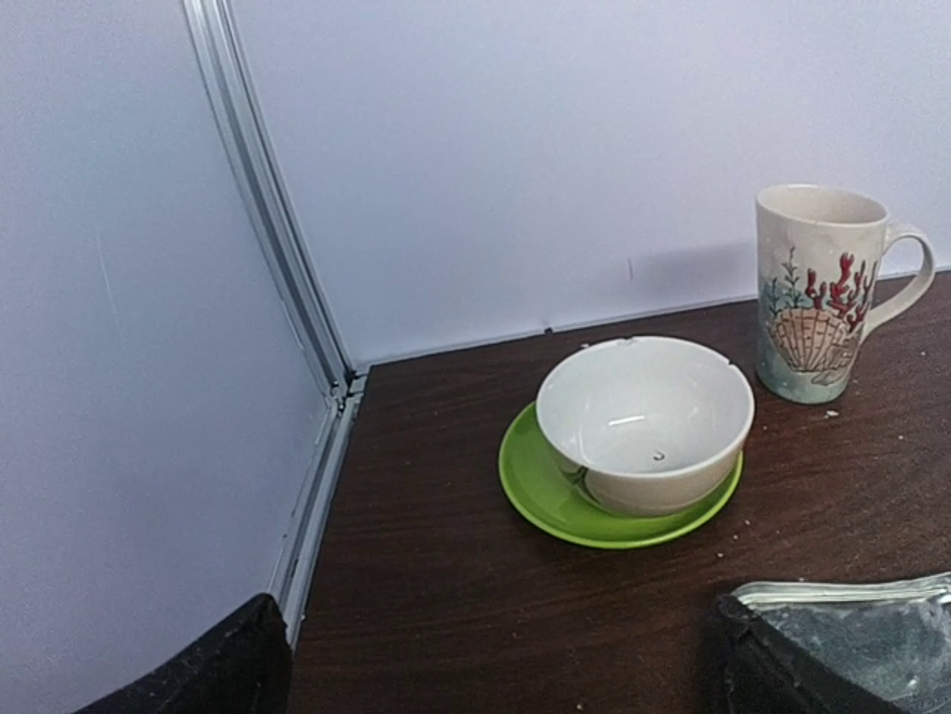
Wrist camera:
[request] Would the shell-patterned mug be in the half of this photo touching the neighbouring image if the neighbour went on the right?
[reply] yes
[request] Would someone who claims the shell-patterned mug lies right of the image centre be mistaken?
[reply] no
[request] If the goal is to get the white bowl near (645, 417) farther from the photo's vertical midline, should I tap its left or right side?
[reply] left
